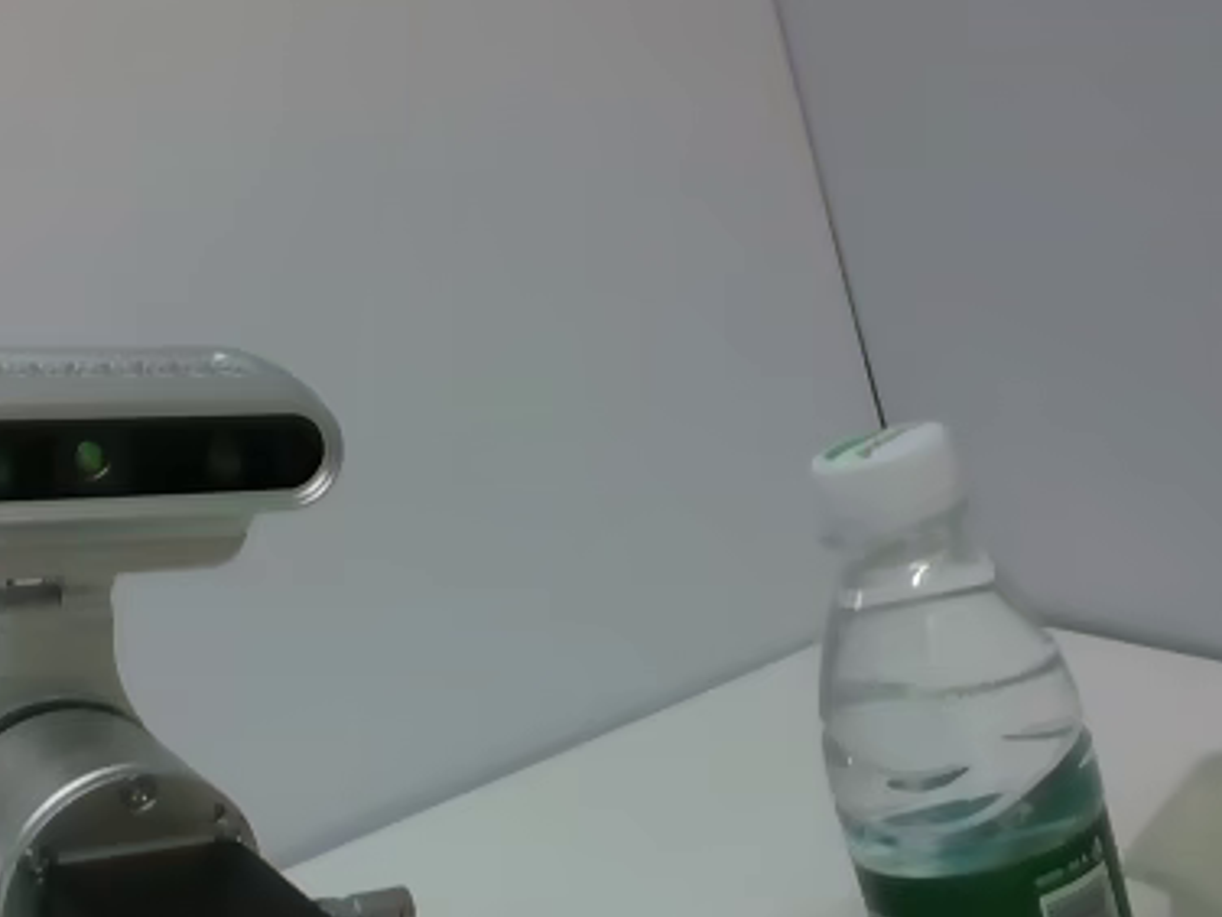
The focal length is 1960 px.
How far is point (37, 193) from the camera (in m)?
0.790
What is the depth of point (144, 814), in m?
0.395
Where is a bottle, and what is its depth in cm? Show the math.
Location: (953, 739)
Endpoints: (842, 831), (1097, 768)
Span in pixels = √((1097 − 842)² + (831 − 768)²) = 263 px
Physical span ≈ 5.8 cm
Distance = focal length × physical span ÷ span in pixels = 1960 × 5.8 ÷ 263 = 43.2 cm
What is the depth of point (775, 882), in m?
0.695
